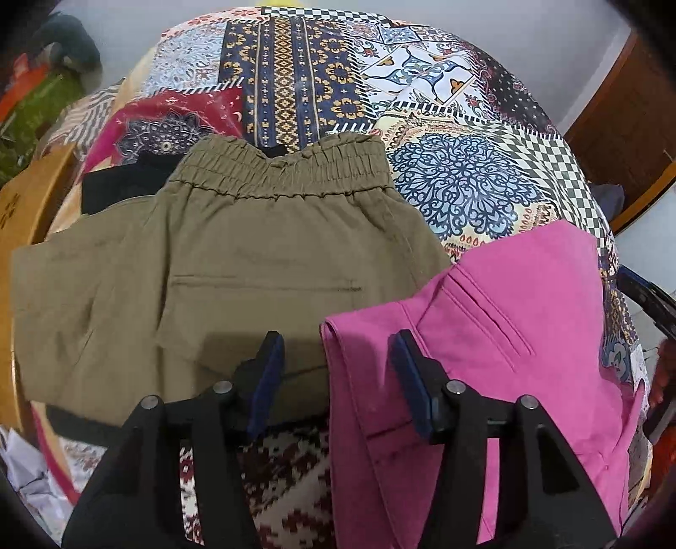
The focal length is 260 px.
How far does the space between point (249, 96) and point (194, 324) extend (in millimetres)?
264

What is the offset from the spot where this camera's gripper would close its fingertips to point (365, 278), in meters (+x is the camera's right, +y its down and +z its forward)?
(0.015, -0.031, 0.012)

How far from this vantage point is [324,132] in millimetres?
259

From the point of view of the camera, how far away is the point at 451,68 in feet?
0.871

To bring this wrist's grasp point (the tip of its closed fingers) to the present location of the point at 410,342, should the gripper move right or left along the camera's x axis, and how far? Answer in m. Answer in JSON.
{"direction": "right", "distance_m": 0.030}

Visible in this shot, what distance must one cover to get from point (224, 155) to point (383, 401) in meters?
0.190

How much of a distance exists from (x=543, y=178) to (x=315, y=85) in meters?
0.278

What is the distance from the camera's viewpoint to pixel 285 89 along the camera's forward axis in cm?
25.7

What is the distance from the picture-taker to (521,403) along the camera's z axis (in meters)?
0.063

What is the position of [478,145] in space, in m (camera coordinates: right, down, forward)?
(0.127, -0.116, 0.193)

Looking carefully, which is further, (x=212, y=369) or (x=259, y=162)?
(x=259, y=162)

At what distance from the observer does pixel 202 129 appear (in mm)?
222

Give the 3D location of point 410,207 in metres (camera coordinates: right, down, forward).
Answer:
(0.045, -0.041, 0.159)

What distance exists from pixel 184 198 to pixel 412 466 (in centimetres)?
20.9

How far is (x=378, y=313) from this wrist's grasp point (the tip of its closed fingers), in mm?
24

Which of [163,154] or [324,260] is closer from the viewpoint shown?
[324,260]

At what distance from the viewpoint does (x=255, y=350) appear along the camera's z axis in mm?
122

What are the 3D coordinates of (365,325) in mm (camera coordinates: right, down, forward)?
(13, 27, 126)

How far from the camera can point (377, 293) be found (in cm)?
13.9

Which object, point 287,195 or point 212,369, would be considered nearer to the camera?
point 212,369

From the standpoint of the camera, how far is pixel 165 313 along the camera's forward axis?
12.6 cm

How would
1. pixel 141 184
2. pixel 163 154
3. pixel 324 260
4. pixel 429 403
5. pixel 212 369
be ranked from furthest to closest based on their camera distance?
pixel 163 154
pixel 141 184
pixel 324 260
pixel 212 369
pixel 429 403

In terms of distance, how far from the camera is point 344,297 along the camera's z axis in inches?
5.38

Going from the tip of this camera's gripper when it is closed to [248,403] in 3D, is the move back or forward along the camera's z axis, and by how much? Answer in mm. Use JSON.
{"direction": "back", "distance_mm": 63}

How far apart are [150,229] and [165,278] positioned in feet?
0.132

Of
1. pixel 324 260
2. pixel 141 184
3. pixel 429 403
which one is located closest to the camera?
pixel 429 403

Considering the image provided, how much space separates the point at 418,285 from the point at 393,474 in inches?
3.93
